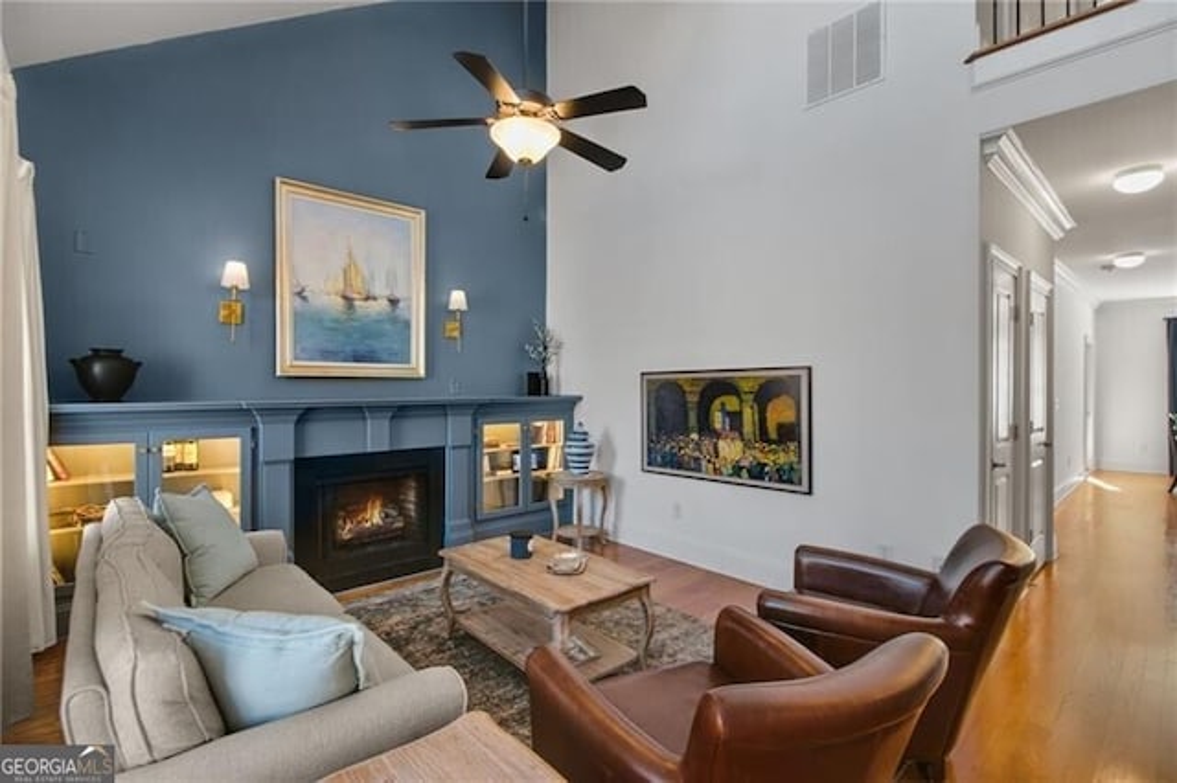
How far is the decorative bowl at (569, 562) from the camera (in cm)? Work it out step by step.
Edge pixels: (547, 564), (587, 564)
Physical size ~ 19.4 cm
Apparent size = 587 - 547 = 40 px
Focal length ~ 570 px
Depth = focal length * physical size / apparent size = 570 * 19.4 / 40 = 276.4 cm
